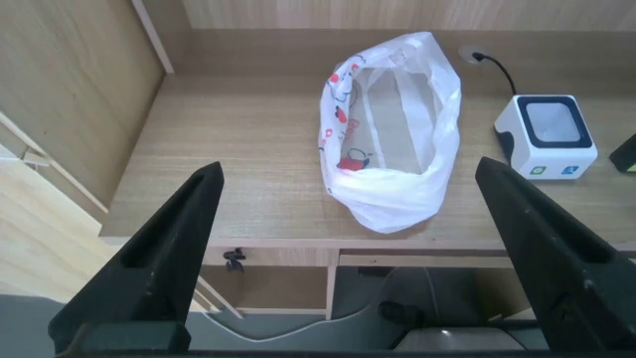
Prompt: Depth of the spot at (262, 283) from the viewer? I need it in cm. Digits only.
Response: 98.7

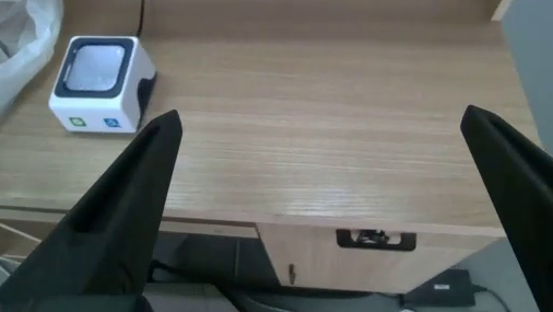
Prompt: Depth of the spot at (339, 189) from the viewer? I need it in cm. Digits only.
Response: 42.3

